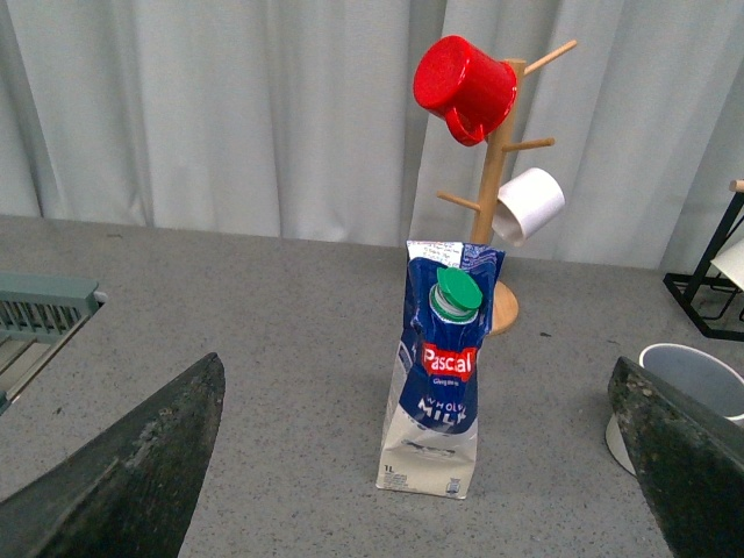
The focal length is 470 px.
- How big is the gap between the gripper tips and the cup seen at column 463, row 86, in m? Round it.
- Approximately 0.35 m.
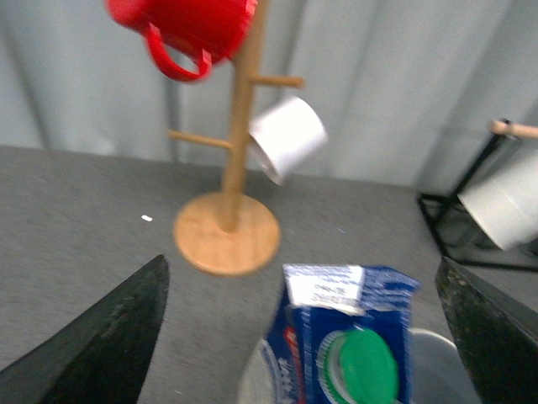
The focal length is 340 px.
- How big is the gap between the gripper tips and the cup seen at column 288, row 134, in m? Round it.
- Approximately 0.24 m.
